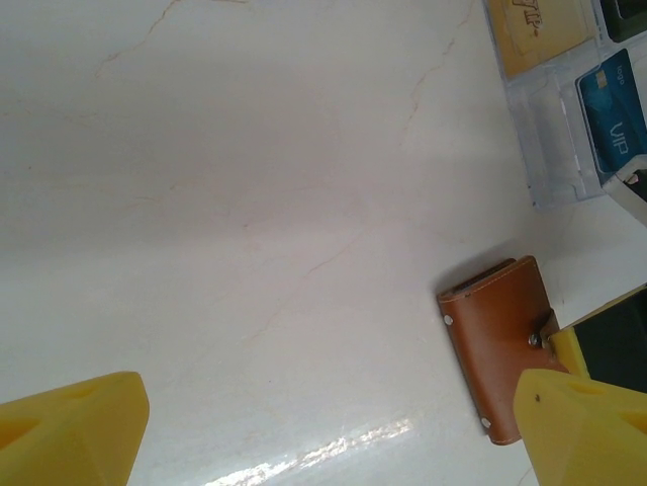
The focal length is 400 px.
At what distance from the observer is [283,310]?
22.4 cm

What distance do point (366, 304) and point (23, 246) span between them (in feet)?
0.587

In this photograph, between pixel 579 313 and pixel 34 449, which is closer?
pixel 34 449

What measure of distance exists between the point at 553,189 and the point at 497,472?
0.213 metres

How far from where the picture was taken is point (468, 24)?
295 millimetres

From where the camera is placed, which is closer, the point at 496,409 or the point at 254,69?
the point at 254,69

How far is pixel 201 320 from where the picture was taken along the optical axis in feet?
0.678

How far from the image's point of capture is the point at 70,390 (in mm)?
81

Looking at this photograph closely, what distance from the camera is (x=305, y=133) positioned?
0.782ft

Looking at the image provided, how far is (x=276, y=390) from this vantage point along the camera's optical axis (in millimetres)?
218

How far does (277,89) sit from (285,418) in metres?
0.188

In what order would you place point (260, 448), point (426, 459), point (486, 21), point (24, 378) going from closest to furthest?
point (24, 378) < point (260, 448) < point (426, 459) < point (486, 21)

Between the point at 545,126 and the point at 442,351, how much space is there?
19.1 centimetres

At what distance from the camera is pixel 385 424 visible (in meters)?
0.241

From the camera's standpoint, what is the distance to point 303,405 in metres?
0.223

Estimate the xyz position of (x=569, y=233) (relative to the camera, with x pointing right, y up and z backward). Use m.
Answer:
(0.198, 0.007, -0.318)

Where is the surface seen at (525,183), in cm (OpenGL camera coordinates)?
(15.5, 4.5, -30.4)

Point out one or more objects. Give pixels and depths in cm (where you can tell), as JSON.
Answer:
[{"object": "clear plastic slotted rack", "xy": [552, 151]}, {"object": "card holder", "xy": [500, 349], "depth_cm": 25.7}]
